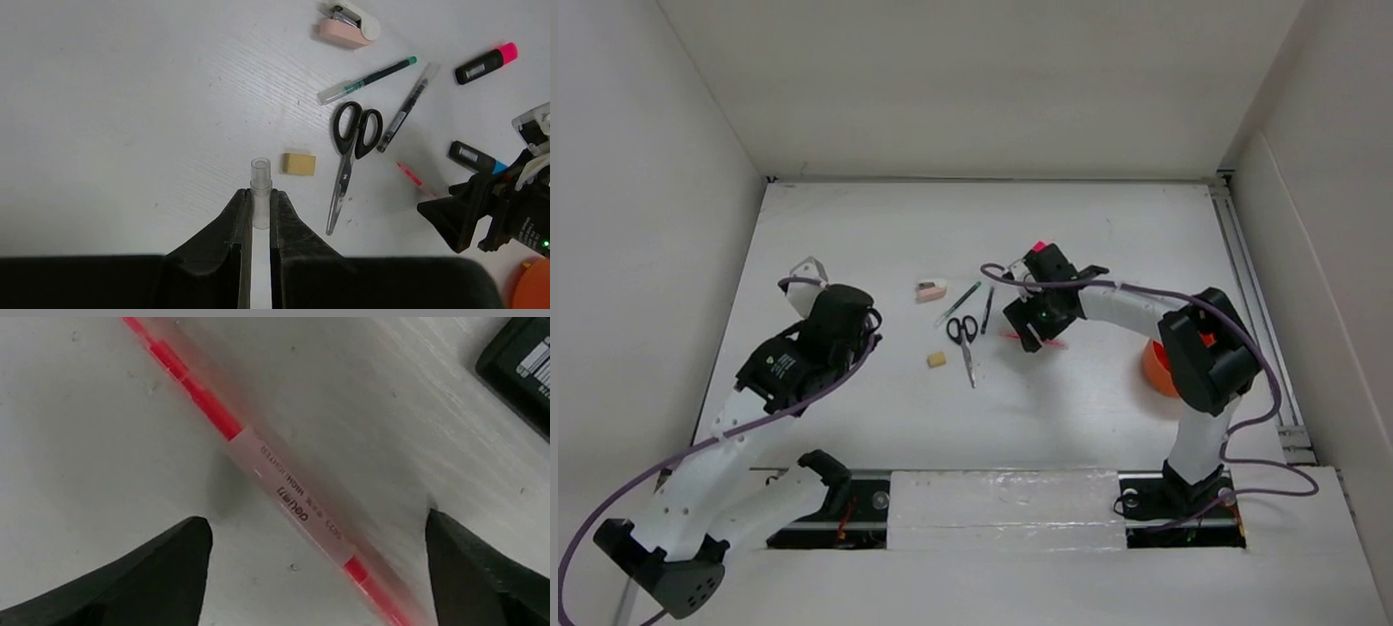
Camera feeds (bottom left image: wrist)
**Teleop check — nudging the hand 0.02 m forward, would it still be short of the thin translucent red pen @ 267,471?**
no

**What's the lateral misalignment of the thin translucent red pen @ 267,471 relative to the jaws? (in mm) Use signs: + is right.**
-13

